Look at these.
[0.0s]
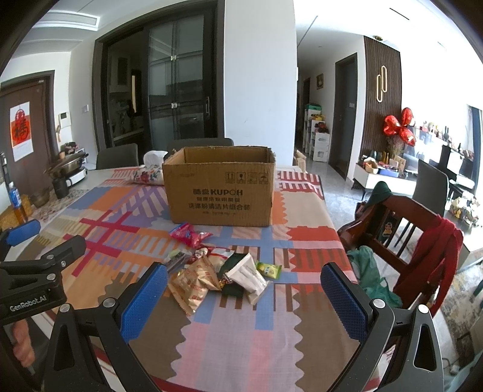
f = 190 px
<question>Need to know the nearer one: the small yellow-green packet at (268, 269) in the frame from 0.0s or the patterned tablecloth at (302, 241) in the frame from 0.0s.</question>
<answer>the small yellow-green packet</answer>
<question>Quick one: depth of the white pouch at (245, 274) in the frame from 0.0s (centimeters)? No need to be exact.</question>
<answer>26 centimetres</answer>
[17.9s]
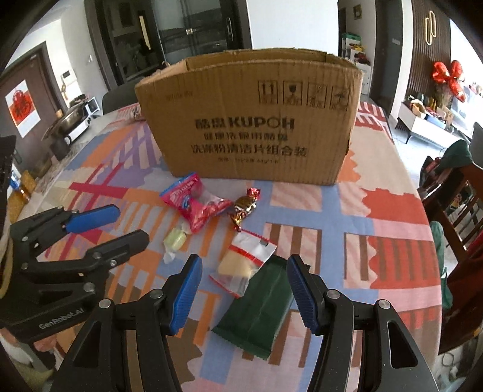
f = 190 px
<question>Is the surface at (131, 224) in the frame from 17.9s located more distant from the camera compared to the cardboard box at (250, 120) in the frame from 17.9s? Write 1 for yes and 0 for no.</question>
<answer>1</answer>
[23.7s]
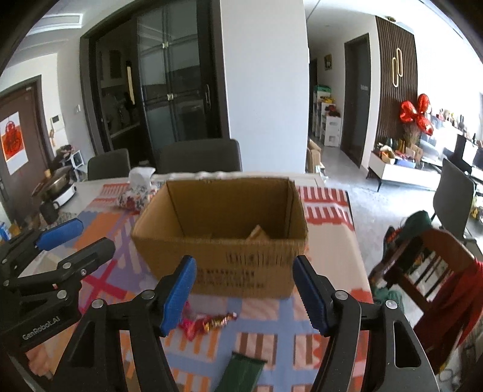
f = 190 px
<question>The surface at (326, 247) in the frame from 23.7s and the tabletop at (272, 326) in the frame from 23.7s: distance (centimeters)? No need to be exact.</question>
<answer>21 centimetres</answer>
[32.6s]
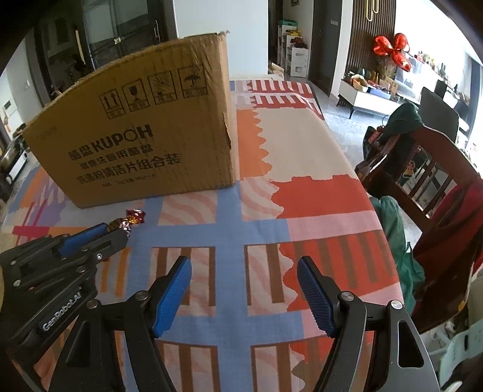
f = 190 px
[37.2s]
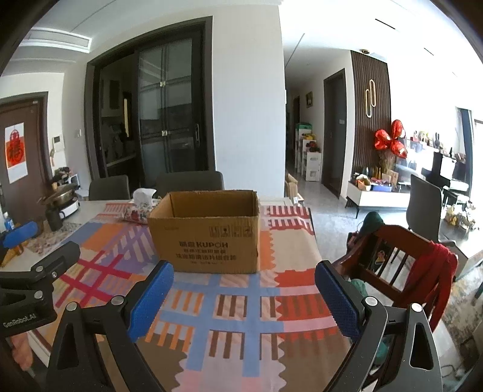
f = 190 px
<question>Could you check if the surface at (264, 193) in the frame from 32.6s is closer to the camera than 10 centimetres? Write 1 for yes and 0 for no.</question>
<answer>0</answer>
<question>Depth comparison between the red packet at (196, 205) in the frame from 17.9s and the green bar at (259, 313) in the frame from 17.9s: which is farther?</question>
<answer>the red packet</answer>
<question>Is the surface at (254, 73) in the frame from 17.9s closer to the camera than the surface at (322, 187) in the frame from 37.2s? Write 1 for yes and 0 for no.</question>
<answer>1</answer>
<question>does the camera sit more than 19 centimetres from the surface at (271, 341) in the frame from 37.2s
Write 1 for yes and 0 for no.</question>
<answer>1</answer>
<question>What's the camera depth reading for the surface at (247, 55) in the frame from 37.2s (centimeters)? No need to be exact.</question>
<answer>115 centimetres</answer>
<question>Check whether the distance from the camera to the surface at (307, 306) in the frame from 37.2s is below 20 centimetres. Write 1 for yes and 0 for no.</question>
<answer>0</answer>
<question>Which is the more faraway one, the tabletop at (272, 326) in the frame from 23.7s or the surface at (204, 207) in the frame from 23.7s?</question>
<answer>the surface at (204, 207) in the frame from 23.7s</answer>
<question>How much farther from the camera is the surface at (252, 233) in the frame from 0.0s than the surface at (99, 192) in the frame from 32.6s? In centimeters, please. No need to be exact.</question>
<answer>23 centimetres</answer>
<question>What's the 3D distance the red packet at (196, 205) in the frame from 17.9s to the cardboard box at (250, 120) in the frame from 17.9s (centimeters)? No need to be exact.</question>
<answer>10 centimetres</answer>
